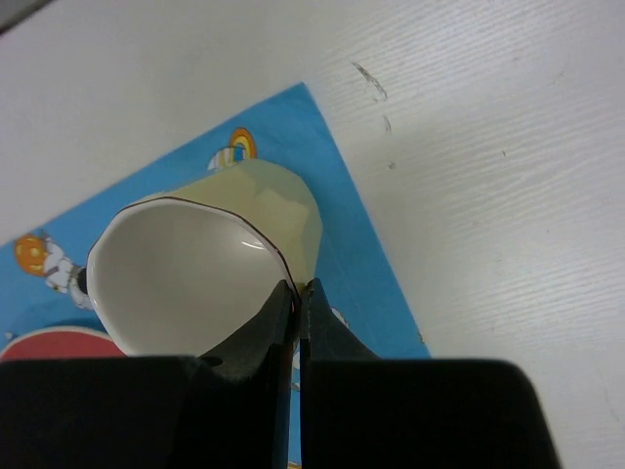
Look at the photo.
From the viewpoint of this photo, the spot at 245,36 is 0.219m away.
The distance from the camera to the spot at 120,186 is 0.265m.
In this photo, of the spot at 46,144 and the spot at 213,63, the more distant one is the spot at 46,144.
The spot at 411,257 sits 0.238m from the camera.
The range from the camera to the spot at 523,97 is 0.200m.
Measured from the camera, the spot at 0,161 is 0.280m away.
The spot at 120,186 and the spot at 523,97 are 0.255m apart.
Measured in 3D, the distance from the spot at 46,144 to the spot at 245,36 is 0.164m.
